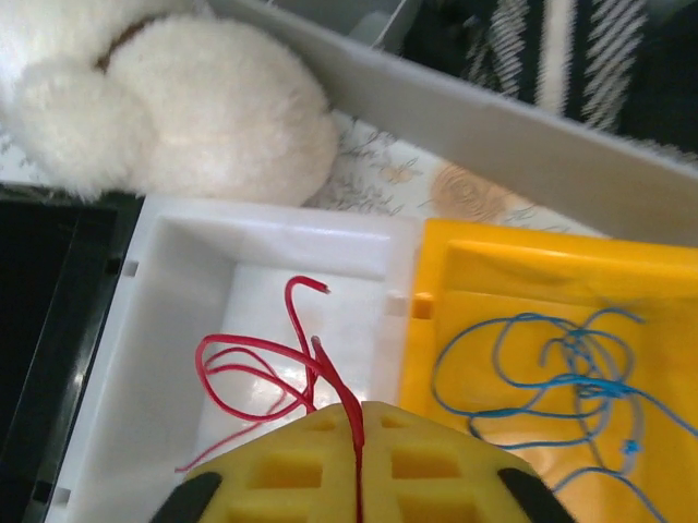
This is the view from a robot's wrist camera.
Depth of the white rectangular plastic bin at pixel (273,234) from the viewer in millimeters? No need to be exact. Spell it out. one hundred eighty-three millimetres
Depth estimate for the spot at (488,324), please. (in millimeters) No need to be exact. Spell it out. two hundred eighteen millimetres
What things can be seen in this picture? There are plastic bins, red and blue cords, yellow gripper fingers, something white and fluffy, a black object and a dark patterned fabric.
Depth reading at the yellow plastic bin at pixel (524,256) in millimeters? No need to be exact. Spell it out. one hundred fifty-three millimetres
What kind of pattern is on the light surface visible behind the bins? A floral pattern
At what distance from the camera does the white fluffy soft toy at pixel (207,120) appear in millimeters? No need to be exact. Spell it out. one hundred eighty millimetres
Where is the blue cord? In the yellow bin
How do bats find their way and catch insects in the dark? Many bats make high-pitched calls and listen for the echoes.
